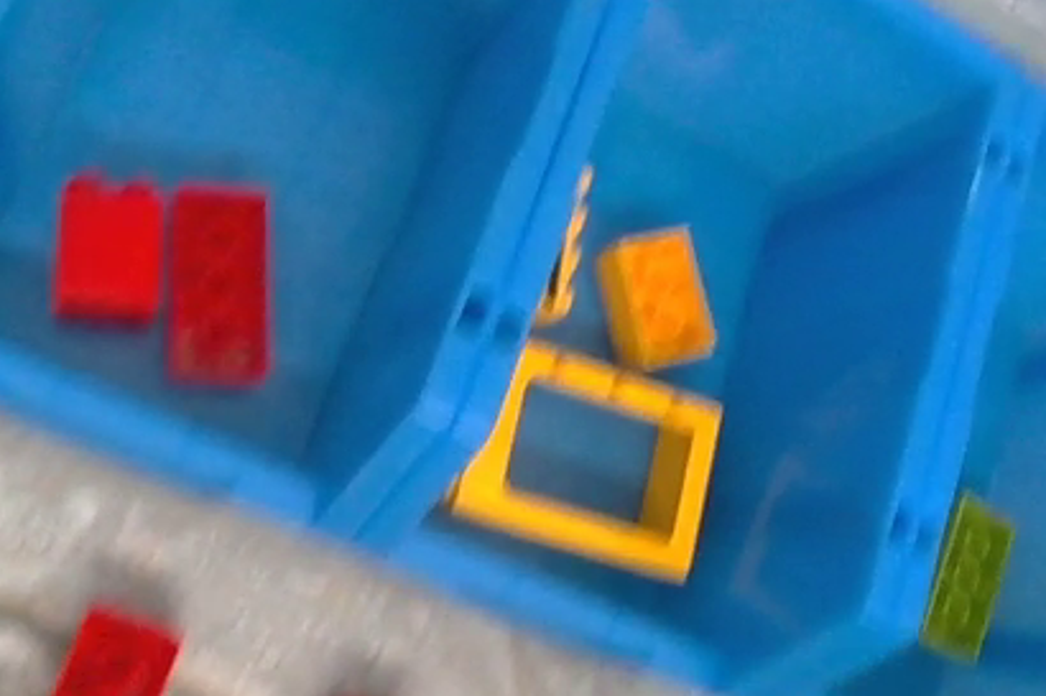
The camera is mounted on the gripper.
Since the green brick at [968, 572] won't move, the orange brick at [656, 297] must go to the right in the image to meet it.
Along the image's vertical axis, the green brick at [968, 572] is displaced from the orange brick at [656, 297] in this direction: down.
